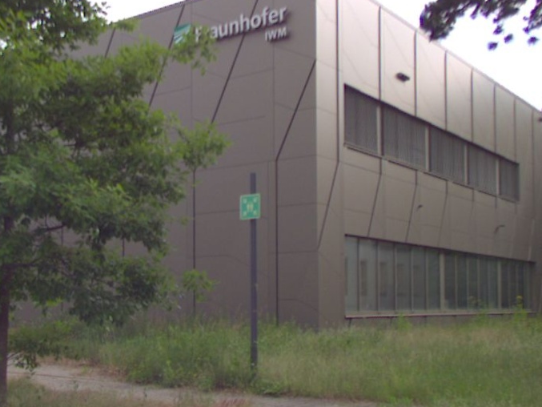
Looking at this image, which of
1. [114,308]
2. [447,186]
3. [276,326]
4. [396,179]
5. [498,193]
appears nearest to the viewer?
[114,308]

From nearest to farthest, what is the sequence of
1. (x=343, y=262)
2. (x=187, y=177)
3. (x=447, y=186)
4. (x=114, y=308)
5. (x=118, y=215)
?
(x=118, y=215) → (x=114, y=308) → (x=187, y=177) → (x=343, y=262) → (x=447, y=186)

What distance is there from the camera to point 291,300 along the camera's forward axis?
69.3 ft

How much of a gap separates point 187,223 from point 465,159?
23.9 m

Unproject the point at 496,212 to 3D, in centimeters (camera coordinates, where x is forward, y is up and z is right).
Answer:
(3385, -43, 876)

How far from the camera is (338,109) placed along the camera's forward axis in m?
22.5

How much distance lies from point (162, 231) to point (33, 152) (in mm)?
1654

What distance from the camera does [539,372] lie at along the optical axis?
597 inches

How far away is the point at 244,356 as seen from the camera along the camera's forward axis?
50.3ft

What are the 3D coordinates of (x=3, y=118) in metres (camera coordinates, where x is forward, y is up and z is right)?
(8.32, 0.90, -2.86)

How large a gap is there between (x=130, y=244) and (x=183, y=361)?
6572mm

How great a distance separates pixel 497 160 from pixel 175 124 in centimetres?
2724

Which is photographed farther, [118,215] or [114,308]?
[114,308]

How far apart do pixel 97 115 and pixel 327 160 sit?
43.0 feet

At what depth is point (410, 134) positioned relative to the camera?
88.5 feet

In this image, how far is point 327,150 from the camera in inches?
858

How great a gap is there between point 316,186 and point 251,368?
27.4ft

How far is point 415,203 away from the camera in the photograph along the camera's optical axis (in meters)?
26.6

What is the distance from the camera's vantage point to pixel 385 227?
24.6 meters

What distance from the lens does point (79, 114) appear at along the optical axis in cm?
925

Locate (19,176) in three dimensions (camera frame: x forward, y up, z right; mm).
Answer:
(7589, 275, -2449)

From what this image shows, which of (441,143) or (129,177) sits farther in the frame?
(441,143)

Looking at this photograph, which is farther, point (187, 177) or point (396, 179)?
point (396, 179)
